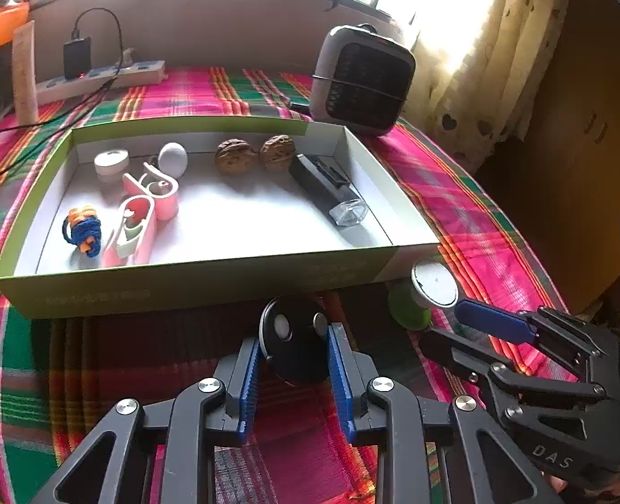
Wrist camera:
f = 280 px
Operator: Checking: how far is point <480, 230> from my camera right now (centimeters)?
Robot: 27.0 cm
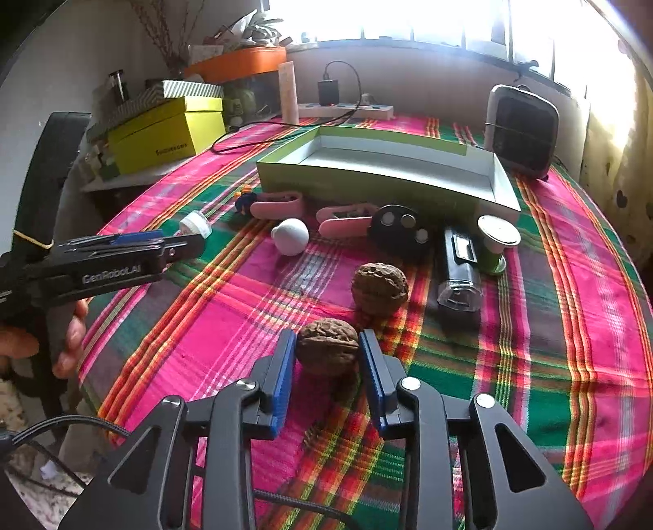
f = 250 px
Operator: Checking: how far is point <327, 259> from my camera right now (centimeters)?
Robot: 17.5 cm
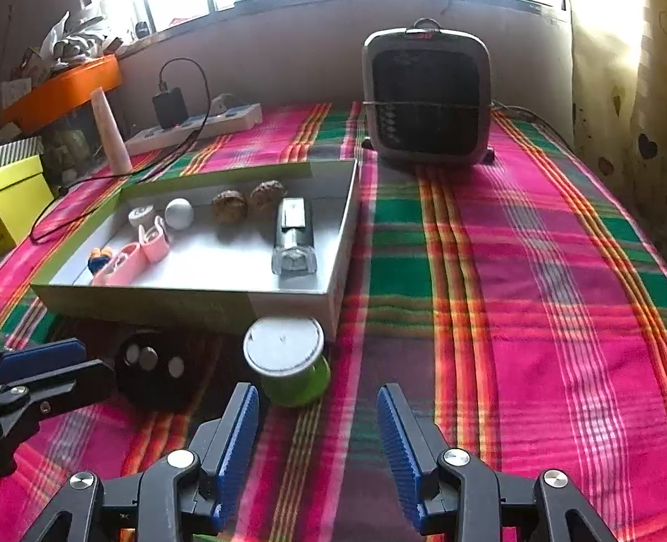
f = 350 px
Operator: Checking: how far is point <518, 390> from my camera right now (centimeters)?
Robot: 13.8 cm
